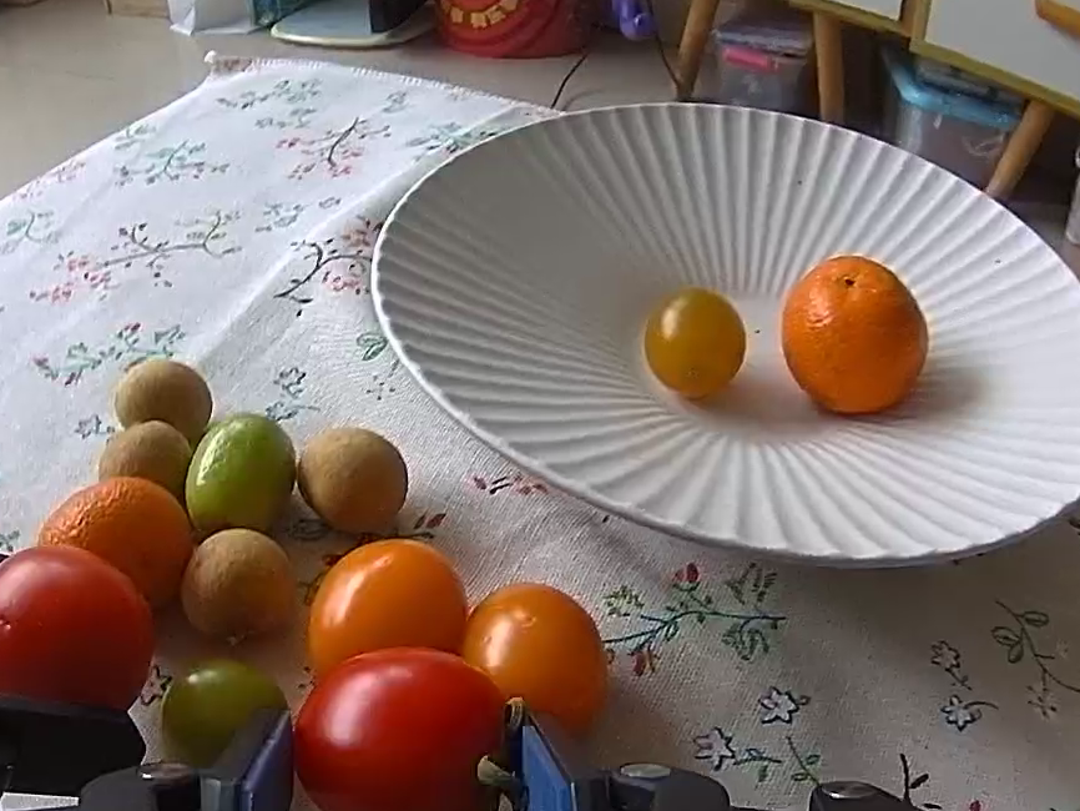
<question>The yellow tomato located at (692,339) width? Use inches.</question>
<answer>1.1</answer>
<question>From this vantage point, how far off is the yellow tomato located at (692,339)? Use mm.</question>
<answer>231</answer>
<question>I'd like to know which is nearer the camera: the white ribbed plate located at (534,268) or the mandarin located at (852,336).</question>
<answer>mandarin</answer>
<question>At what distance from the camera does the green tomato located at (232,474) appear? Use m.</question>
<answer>0.218</answer>
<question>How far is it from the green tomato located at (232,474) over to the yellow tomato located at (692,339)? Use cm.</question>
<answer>12.2</answer>
